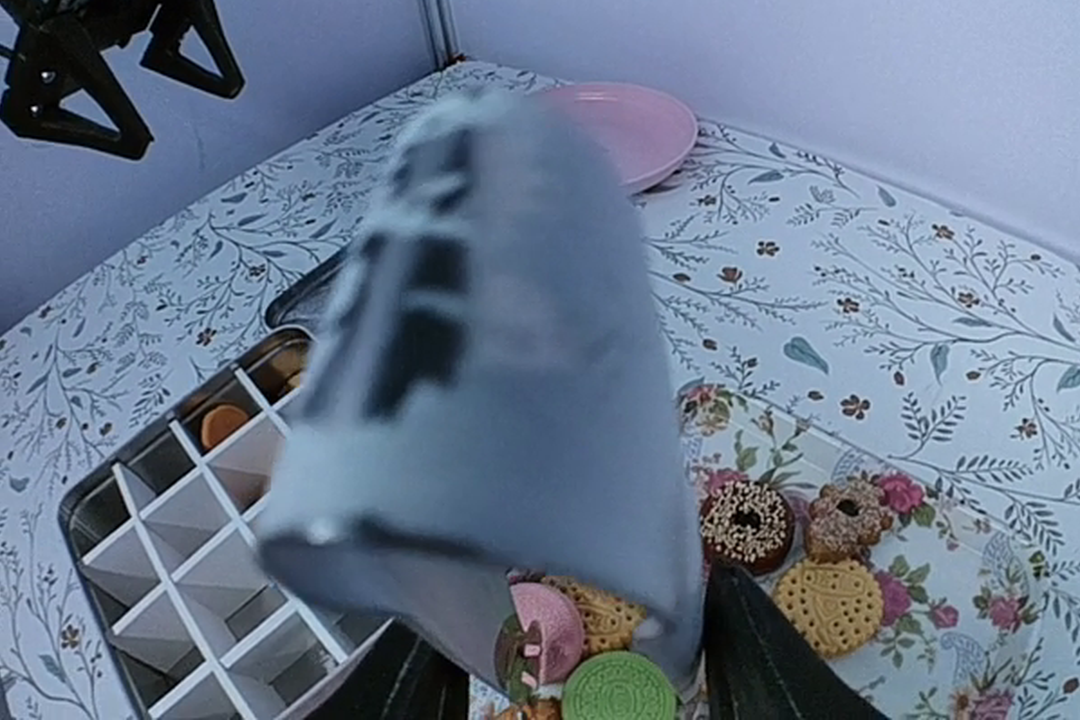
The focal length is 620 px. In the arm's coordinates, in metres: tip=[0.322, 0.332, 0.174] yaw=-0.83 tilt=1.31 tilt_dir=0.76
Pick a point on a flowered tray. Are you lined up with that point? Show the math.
Flowered tray: at (954, 648)
Spot straight below the gripper: below the picture
Offset right in the picture ≈ 0.145 m
Offset up in the picture ≈ 0.010 m
Picture right, in the arm's axes = (cos(yaw), sin(yaw)) = (cos(-0.83), sin(-0.83)) = (0.675, -0.738)
Picture up, in the arm's axes = (-sin(yaw), cos(yaw)) = (0.738, 0.675)
Move = offset right × picture right + offset up × picture up = 0.145 × (0.675, -0.738) + 0.010 × (0.738, 0.675) = (0.105, -0.100) m
Goal = tip + move = (0.322, 0.332) + (0.105, -0.100) = (0.427, 0.232) m
Length of the move = √(0.105² + (-0.100)²) = 0.145 m
Lined up (within 0.02 m)? 0.145 ≥ 0.02, so no
